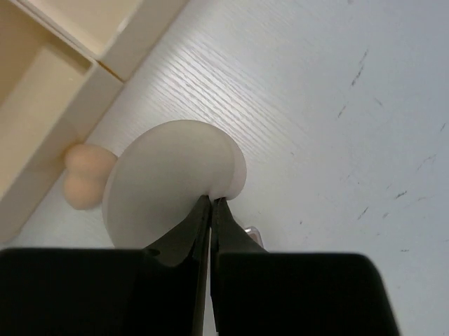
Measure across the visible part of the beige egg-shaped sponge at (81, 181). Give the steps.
Physical size ≈ 5.4 cm
Opposite edges: (72, 207), (95, 145)
Size in pixels = √((95 − 72)² + (207 − 145)²) = 66 px
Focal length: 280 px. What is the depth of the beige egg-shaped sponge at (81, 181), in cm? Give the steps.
Distance from the camera = focal length × physical size ÷ size in pixels = 280 × 5.4 ÷ 66 = 22.9 cm
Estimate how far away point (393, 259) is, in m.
0.28
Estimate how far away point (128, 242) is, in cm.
13.8
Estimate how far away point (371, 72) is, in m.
0.26
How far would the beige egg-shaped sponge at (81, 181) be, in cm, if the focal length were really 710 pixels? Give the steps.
Distance from the camera = focal length × physical size ÷ size in pixels = 710 × 5.4 ÷ 66 = 58.1 cm
